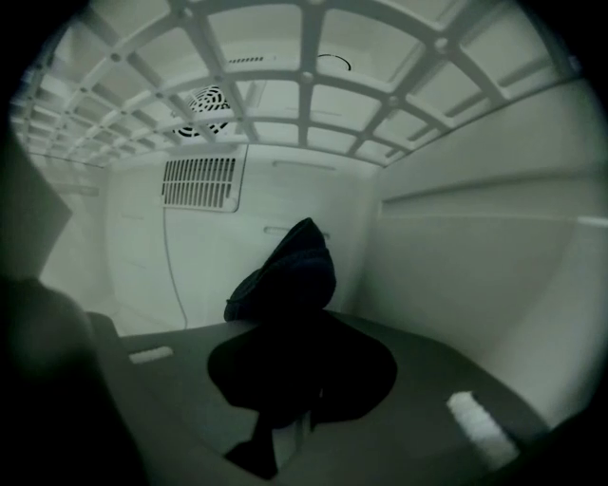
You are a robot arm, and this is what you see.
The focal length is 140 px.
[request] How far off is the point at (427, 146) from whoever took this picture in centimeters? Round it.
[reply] 6 cm.
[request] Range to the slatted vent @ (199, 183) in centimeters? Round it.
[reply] 11 cm.
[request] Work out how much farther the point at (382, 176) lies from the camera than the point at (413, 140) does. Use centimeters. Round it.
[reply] 4 cm.
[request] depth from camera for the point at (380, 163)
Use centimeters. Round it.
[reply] 10 cm.
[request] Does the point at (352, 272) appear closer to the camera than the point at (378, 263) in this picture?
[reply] No.
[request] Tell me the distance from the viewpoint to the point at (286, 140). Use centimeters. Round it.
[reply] 9 cm.
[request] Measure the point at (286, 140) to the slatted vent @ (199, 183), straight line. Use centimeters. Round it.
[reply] 9 cm.
